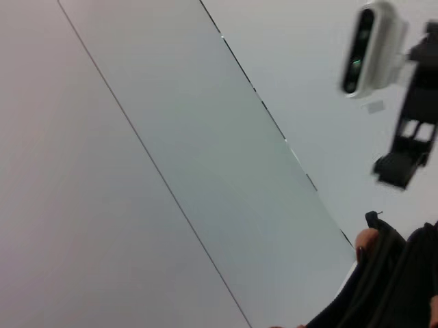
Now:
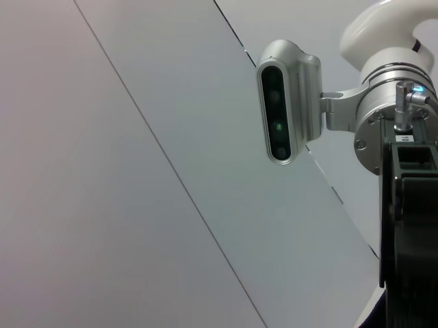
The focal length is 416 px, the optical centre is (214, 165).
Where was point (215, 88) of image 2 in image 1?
[192, 75]
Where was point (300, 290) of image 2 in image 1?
[275, 276]
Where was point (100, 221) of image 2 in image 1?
[75, 209]
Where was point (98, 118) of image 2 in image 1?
[72, 104]
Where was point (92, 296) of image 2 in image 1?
[66, 286]
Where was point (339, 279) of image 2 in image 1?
[312, 265]
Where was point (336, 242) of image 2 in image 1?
[310, 229]
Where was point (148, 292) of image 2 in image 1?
[124, 281]
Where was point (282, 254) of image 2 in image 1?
[258, 241]
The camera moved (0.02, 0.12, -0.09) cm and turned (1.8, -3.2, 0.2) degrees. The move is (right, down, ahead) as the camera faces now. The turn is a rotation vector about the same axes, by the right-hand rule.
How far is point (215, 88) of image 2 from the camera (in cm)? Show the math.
In image 1: (192, 75)
Lens distortion: small
Without the rotation = (192, 75) rotated by (-1.8, 3.2, -0.2) degrees = (215, 89)
Shift in y = 89 - 88 = 1 px, too small to triangulate
Estimated depth ≈ 73.2 cm
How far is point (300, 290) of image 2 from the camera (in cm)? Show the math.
In image 1: (275, 276)
Lens distortion: small
Without the rotation = (275, 276) rotated by (-1.8, 3.2, -0.2) degrees = (300, 291)
Shift in y = 291 - 290 = 1 px, too small to triangulate
Estimated depth ≈ 66.1 cm
